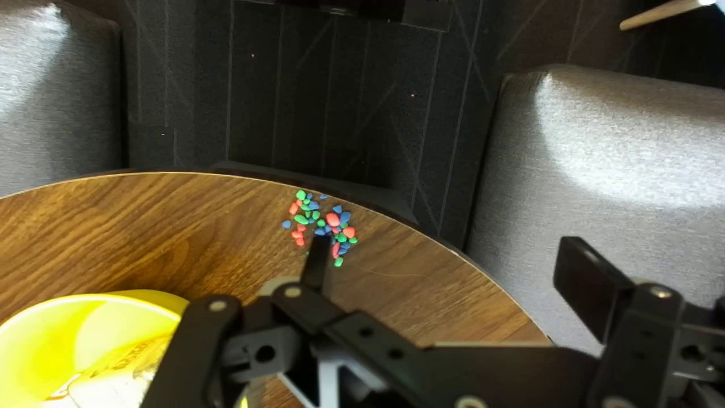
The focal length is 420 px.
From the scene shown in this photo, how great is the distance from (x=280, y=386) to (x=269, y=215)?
6.07 inches

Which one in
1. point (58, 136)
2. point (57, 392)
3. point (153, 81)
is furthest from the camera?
point (153, 81)

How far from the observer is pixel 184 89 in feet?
4.07

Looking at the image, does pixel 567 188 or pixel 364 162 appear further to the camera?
pixel 364 162

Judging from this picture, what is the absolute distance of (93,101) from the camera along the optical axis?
40.31 inches

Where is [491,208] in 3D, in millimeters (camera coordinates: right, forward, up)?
(337, 1114, -10)

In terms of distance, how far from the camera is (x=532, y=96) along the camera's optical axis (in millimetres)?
1012

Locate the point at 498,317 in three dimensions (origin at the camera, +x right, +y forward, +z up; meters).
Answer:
(0.111, 0.348, -0.094)

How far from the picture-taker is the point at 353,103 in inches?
49.97

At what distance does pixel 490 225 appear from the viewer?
1110mm

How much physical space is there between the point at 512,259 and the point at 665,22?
2.914 feet

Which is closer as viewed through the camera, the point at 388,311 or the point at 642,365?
the point at 642,365

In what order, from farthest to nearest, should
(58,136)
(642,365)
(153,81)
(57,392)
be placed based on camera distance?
(153,81) > (58,136) > (57,392) > (642,365)

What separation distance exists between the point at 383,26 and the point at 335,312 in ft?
4.06

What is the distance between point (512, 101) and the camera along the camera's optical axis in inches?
42.68

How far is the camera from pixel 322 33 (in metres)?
1.21

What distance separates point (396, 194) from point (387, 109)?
0.27 metres

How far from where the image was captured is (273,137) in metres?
1.28

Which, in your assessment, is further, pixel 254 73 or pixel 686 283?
pixel 254 73

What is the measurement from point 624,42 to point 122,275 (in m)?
1.47

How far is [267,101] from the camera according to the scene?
4.116ft

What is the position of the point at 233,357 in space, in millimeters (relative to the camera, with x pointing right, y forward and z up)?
(-32, 101, -37)

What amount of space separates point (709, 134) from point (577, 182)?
29.7 cm
